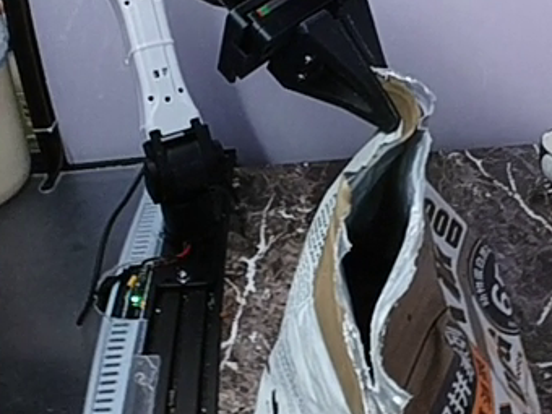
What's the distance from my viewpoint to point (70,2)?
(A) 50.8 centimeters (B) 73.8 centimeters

(B) 73.8 centimeters

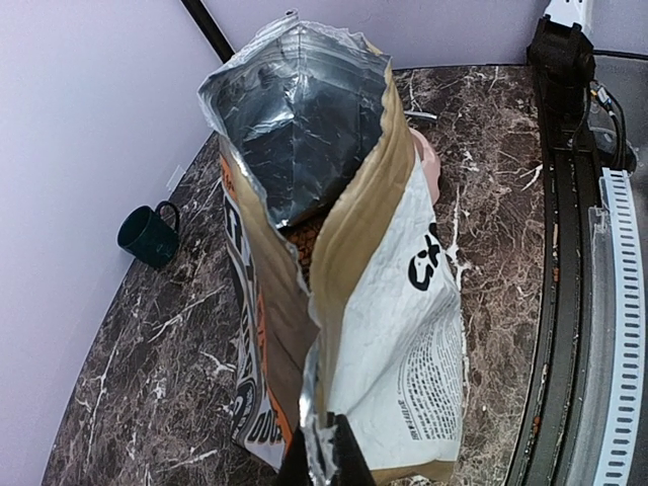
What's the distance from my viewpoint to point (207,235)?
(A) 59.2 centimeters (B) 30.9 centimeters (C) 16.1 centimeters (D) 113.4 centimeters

(A) 59.2 centimeters

